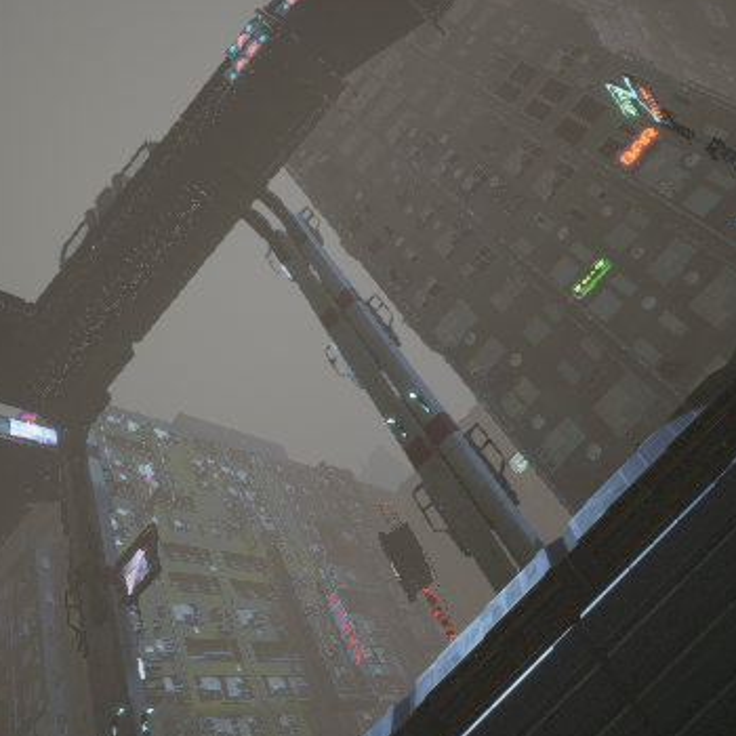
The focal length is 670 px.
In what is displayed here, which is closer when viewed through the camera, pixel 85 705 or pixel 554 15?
pixel 554 15

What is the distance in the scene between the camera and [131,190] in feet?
118

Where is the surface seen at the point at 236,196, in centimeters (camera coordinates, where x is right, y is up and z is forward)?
(-698, 951, 3743)

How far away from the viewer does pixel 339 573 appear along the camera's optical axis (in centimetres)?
7223

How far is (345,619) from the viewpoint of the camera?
200ft

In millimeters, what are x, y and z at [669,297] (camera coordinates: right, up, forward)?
(13192, 3087, 27688)

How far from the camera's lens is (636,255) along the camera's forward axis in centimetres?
2941

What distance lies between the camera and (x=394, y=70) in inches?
1888

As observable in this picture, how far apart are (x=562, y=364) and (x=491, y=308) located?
18.2ft

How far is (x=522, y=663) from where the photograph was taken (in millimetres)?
15970

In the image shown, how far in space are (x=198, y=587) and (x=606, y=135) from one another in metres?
47.4

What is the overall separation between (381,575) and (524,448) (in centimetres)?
4720

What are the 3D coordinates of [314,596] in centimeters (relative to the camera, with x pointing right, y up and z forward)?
(-434, -2023, 6365)

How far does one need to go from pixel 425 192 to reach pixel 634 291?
17.3 meters

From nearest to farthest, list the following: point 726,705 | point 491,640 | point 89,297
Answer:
point 726,705 → point 491,640 → point 89,297

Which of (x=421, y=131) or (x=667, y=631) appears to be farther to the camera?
(x=421, y=131)

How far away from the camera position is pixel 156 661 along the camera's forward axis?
155 ft

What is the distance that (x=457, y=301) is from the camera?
34.2 meters

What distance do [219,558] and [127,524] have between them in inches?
380

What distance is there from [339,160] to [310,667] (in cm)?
4068

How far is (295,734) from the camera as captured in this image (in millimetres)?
52089

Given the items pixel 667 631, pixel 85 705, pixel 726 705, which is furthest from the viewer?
pixel 85 705
